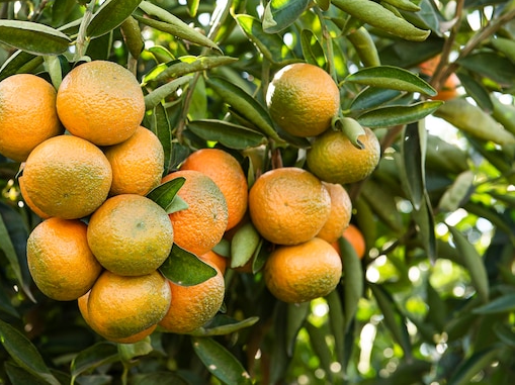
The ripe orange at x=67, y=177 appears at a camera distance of 81.9 cm.
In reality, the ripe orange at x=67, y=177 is 6.1 cm wide.
